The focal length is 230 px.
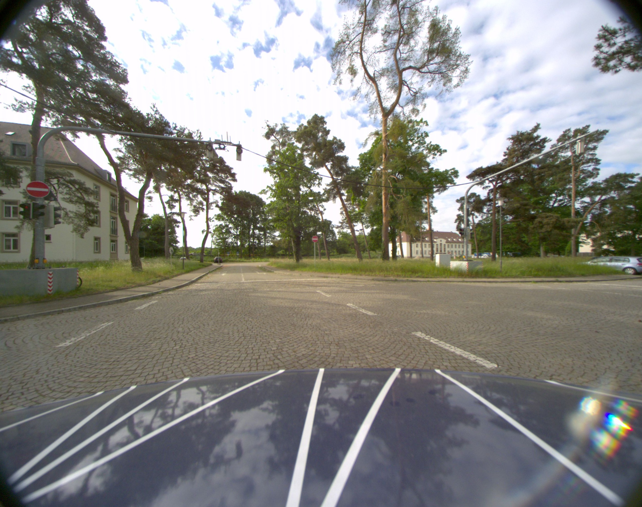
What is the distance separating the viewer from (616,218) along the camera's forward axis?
4943 cm

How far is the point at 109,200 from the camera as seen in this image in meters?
32.7

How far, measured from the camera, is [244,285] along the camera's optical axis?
13.0 m

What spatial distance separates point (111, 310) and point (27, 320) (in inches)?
68.1

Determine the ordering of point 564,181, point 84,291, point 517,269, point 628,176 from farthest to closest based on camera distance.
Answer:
point 628,176, point 564,181, point 517,269, point 84,291

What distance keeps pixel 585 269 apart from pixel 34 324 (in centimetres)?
2930

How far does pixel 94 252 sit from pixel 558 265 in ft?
159

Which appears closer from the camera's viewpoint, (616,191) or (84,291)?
(84,291)

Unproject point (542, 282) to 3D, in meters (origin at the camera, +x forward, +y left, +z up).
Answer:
(13.57, -13.23, -1.60)

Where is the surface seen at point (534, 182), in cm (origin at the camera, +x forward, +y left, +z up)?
(2581, -2426, 845)

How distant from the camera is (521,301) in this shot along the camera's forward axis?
8.26m

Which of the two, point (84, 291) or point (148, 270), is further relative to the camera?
point (148, 270)

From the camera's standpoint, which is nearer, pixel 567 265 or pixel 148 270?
pixel 148 270

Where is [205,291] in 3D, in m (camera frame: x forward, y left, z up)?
(11.25, 5.81, -1.74)

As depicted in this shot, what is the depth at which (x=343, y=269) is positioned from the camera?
64.3 ft

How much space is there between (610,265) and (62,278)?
1376 inches

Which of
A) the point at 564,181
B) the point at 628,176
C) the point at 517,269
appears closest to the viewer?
the point at 517,269

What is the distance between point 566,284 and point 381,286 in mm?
11494

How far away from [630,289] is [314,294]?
1535 centimetres

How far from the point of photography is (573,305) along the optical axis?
7.55m

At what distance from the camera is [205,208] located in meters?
42.3

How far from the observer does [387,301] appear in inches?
329

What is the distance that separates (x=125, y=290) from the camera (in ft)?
34.6
